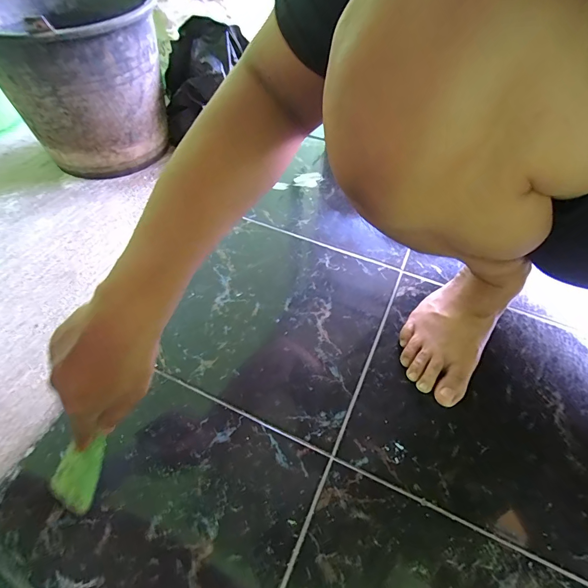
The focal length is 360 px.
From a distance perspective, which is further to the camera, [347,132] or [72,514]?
[72,514]

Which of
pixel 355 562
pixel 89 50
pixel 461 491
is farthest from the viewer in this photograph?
pixel 89 50

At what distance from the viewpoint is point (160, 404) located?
0.414m

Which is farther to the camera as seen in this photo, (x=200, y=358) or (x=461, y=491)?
(x=200, y=358)

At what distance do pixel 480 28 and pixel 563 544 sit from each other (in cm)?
44.2

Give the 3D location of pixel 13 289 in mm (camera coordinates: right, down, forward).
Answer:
(-413, -6, 518)

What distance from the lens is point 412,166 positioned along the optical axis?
0.170 meters

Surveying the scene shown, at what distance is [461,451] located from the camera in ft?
1.284

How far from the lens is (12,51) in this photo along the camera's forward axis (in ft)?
1.599

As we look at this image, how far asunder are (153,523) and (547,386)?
1.560ft

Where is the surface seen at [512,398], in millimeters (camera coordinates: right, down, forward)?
(264, 127, 432)

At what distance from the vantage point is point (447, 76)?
145 mm

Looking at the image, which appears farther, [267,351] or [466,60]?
[267,351]

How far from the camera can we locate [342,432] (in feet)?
1.315

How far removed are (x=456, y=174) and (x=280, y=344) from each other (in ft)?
1.093

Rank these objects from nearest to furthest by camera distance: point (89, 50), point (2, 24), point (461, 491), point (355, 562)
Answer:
point (355, 562), point (461, 491), point (89, 50), point (2, 24)

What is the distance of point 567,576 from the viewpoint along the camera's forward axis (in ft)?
1.072

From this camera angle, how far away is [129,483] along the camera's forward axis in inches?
14.20

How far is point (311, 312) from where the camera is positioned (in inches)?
19.74

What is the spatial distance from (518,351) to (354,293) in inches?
8.97

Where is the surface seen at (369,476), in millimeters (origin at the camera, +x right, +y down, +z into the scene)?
(80, 193, 374)

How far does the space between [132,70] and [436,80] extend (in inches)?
23.82

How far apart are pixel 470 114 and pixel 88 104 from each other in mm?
622
